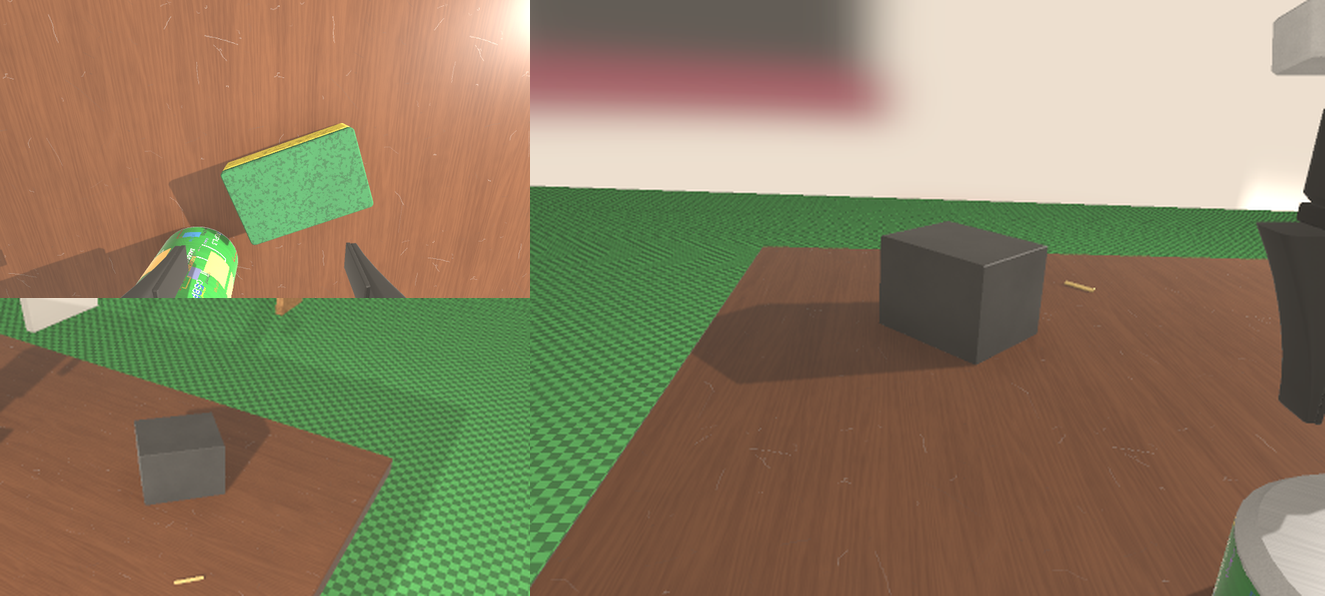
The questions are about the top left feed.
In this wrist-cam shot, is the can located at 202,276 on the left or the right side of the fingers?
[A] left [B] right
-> [A]
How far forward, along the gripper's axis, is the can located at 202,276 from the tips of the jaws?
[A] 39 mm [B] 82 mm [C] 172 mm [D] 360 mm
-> [A]
